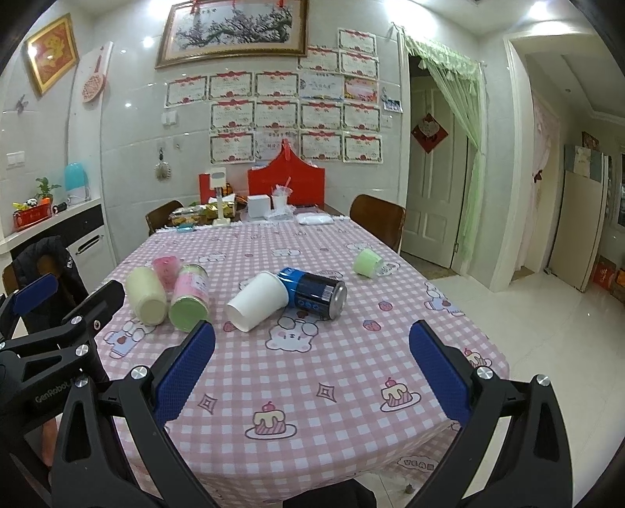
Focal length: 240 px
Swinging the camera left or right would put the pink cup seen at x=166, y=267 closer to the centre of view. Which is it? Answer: left
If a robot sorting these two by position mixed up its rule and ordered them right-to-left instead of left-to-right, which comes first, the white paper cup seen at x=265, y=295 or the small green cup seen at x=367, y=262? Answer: the small green cup
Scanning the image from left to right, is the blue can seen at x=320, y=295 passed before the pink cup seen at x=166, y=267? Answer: no
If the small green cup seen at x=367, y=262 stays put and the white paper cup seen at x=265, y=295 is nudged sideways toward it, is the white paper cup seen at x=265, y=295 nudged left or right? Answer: right
